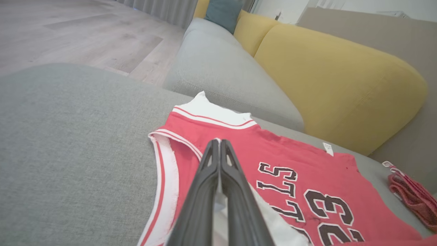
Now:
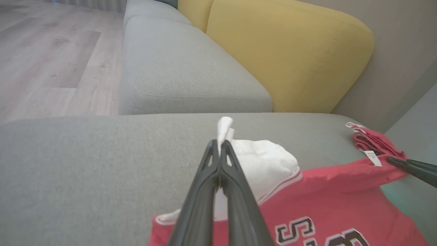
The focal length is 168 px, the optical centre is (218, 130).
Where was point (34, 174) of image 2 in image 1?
[80, 96]
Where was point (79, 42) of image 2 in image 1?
[143, 41]
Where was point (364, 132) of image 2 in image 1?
[403, 175]
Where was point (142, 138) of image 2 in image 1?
[176, 105]
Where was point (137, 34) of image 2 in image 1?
[194, 41]
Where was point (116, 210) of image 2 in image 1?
[137, 144]
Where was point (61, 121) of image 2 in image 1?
[115, 74]
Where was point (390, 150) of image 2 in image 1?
[431, 201]
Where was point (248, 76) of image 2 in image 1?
[285, 98]
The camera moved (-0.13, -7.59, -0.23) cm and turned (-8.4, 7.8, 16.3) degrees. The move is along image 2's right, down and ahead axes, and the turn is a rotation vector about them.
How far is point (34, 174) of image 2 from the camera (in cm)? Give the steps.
Same point in image 1: (80, 96)
Lens distortion: too large to triangulate
Estimated depth ≈ 20.4 cm
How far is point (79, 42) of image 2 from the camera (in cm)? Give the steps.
Same point in image 1: (143, 41)
Lens distortion: too large to triangulate
Estimated depth ≈ 142.7 cm
